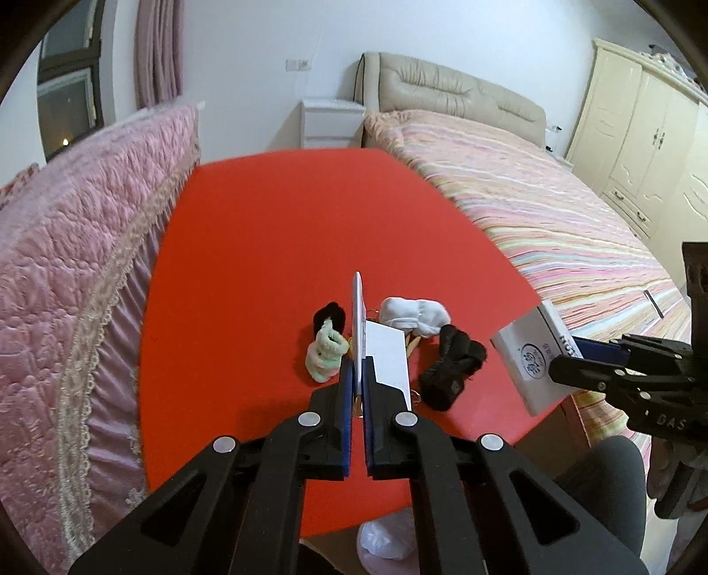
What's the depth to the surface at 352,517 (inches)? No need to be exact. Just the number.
6
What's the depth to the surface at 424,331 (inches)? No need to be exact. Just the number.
10
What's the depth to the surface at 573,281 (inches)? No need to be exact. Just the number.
19
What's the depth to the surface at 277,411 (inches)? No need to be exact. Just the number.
8
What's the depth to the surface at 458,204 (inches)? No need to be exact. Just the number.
27
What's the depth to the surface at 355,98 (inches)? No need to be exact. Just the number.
56
